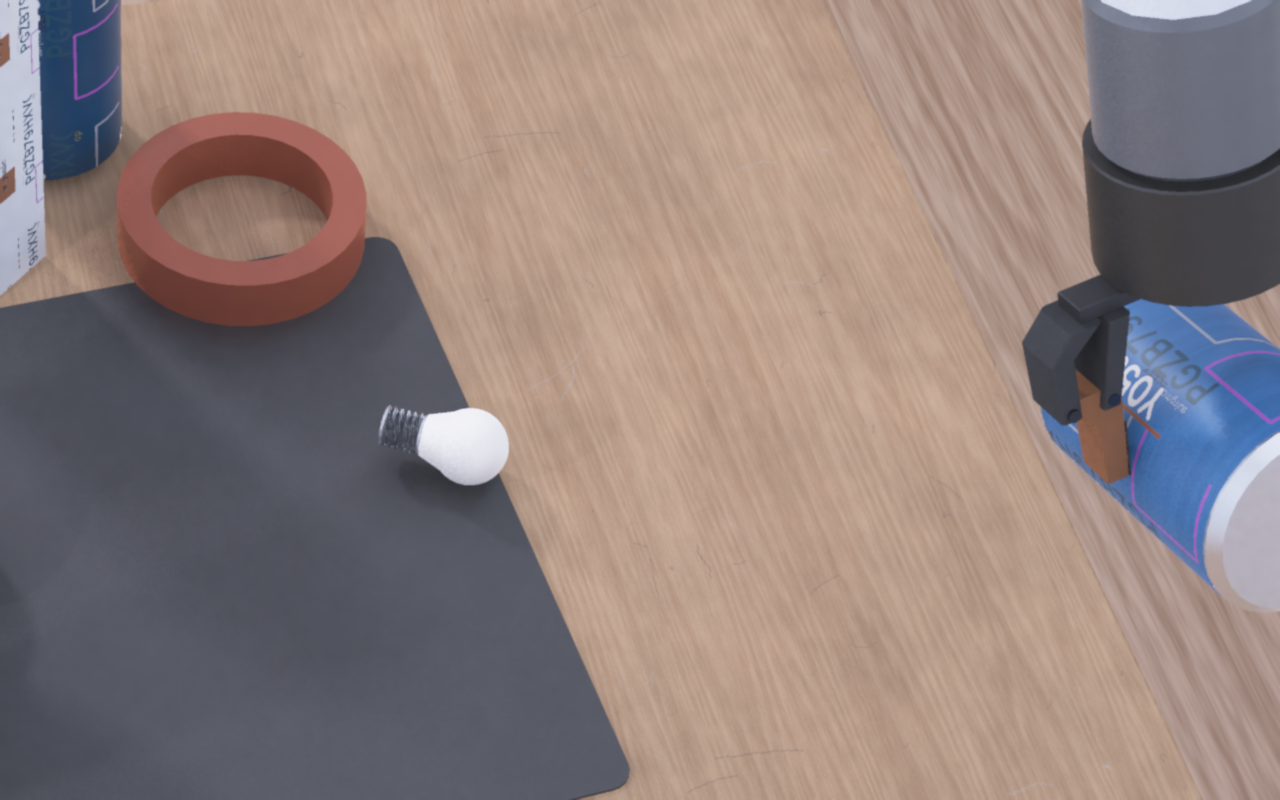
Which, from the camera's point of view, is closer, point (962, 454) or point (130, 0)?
point (962, 454)

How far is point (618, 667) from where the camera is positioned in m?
1.44

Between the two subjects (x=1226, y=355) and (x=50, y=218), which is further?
(x=50, y=218)

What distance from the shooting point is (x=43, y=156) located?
157.7cm

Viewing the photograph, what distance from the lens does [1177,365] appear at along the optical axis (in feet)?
4.02

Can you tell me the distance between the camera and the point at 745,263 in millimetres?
1600

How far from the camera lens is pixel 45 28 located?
5.001 ft

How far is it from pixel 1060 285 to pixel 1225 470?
157.6 cm

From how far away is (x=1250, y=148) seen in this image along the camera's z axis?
3.769ft

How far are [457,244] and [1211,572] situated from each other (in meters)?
0.48

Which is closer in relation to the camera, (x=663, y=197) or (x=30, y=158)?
(x=30, y=158)

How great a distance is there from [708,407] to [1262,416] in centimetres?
38.6

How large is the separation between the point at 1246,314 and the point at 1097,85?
1629 millimetres

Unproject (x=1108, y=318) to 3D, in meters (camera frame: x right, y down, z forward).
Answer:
(0.149, -0.026, 1.188)

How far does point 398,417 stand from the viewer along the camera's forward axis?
1487 millimetres

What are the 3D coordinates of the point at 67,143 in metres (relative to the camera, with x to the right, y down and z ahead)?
(-0.242, -0.108, 1.574)

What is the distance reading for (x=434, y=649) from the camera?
1.44 m
